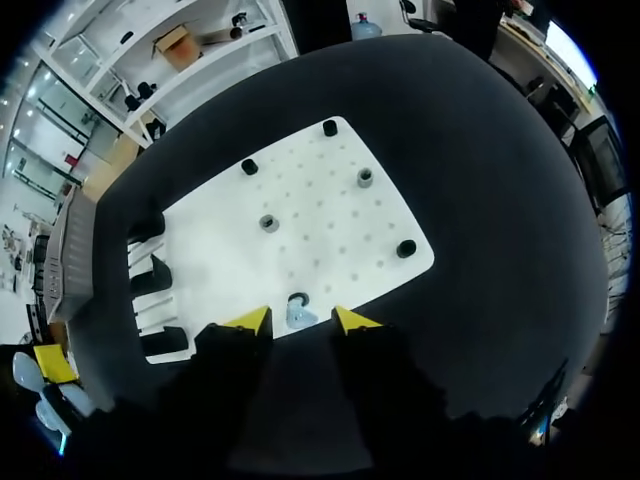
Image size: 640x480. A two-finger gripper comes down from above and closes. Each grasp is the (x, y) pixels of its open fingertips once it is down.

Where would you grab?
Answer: [[278, 315], [330, 300]]

